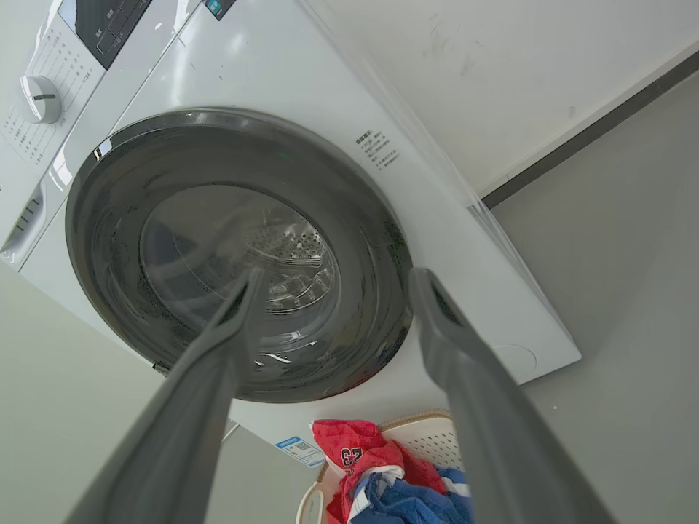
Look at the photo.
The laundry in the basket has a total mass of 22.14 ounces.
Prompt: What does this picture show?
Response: A gripper's two grey fingers reach toward the round door of a white front-loading washing machine, with a basket of clothes nearby.

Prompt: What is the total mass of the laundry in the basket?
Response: 22.14 ounces

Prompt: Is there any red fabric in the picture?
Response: Yes, there is.

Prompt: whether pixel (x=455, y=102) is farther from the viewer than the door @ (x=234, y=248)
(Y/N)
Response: Y.

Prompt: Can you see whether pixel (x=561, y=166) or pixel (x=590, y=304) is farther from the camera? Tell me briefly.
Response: Of pixel (x=561, y=166) and pixel (x=590, y=304), the camera is farther from pixel (x=561, y=166).

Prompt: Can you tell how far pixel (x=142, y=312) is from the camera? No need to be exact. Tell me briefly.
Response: From the lens, pixel (x=142, y=312) is about 56cm away.

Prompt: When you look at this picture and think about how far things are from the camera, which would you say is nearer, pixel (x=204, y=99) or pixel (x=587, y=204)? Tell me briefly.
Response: Checking pixel (x=204, y=99) against pixel (x=587, y=204), the one with less depth is pixel (x=204, y=99).

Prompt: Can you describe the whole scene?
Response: A white front-loading washing machine appears tilted in the view, with a dark round door and a control dial at the upper left. Two grey gripper fingers extend up from the bottom, and a light-coloured basket holding red, blue and white clothes sits at the lower edge. The surroundings are a plain pale wall and a grey floor.

